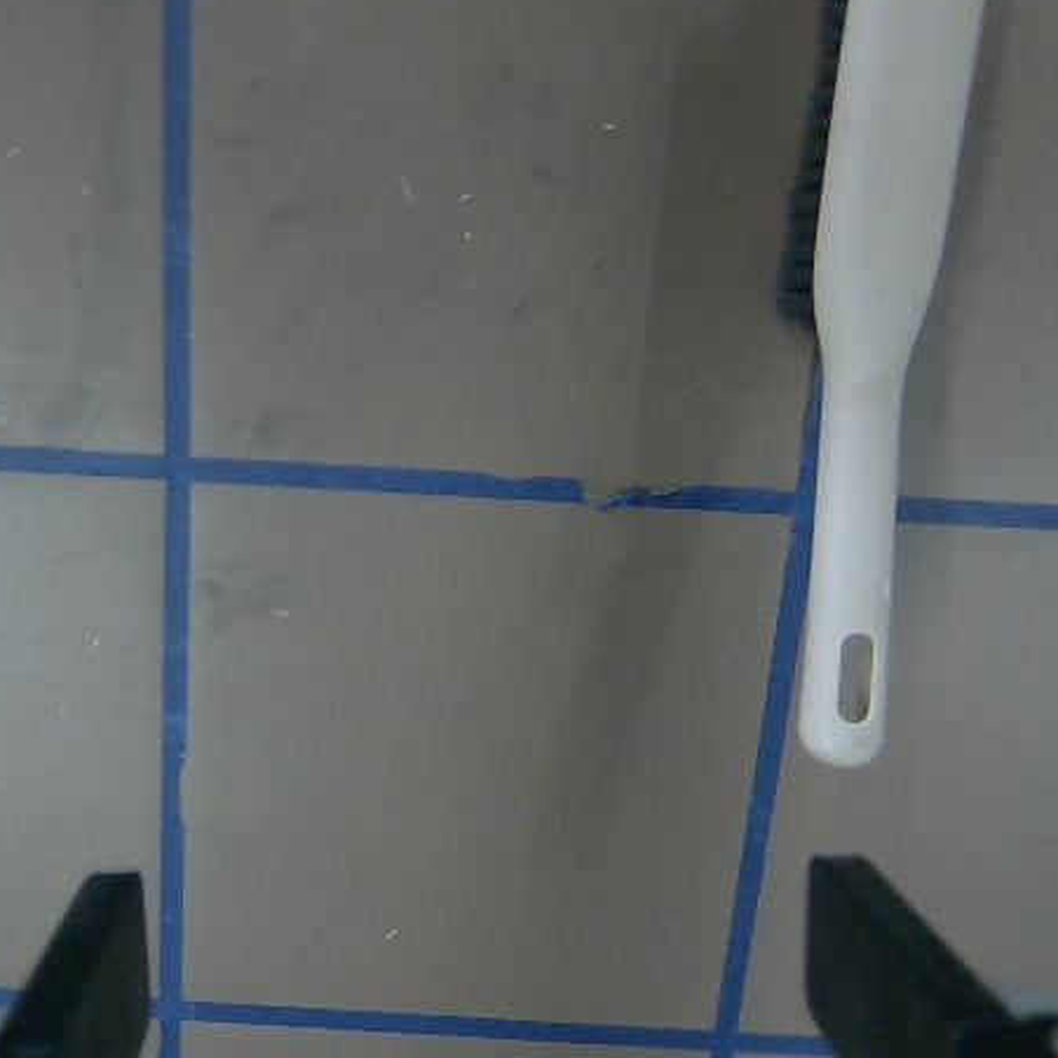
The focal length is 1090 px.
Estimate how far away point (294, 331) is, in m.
0.398
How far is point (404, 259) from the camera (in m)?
0.391
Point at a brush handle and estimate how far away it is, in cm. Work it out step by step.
Location: (843, 700)
Edges: (839, 763), (866, 379)
Apparent size = √((866 − 839)² + (763 − 379)²) = 385 px
Real size ≈ 11.9 cm
Depth = focal length × real size ÷ apparent size = 1090 × 11.9 ÷ 385 = 33.7 cm
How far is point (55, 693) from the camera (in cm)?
43.5
